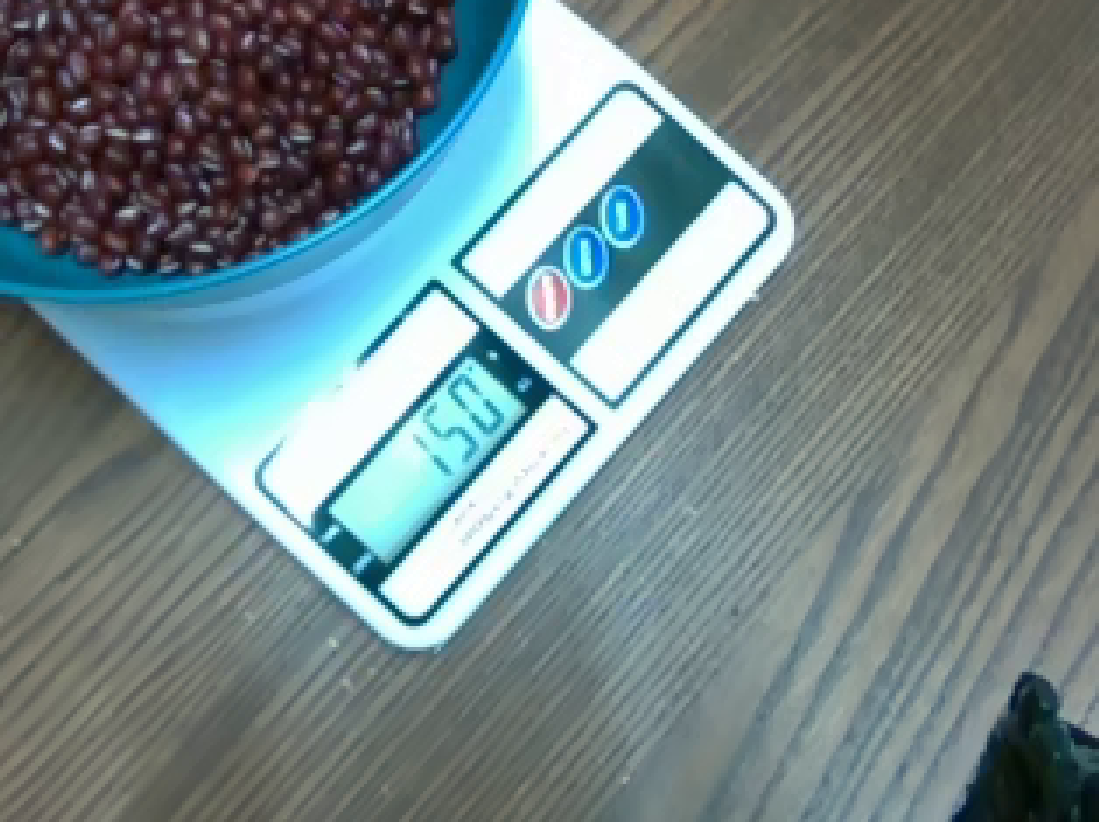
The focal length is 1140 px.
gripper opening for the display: 0.021m.
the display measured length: 0.052m.
